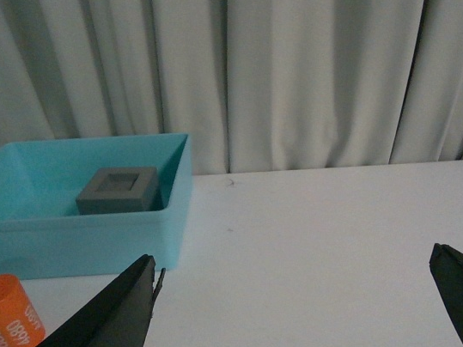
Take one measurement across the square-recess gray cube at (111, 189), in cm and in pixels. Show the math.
Physical size ~ 10.7 cm
Endpoints: (81, 191), (157, 188)
Size in pixels = sqrt((157 - 81)**2 + (191 - 188)**2) = 76 px
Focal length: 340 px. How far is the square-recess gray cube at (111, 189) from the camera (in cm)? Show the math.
Depth = focal length * physical size / size in pixels = 340 * 10.7 / 76 = 47.9 cm
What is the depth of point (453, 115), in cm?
64.6
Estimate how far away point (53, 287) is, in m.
0.44
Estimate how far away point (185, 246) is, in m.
0.50
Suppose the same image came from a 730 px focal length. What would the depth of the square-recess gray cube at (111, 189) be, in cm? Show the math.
Depth = focal length * physical size / size in pixels = 730 * 10.7 / 76 = 102.8 cm
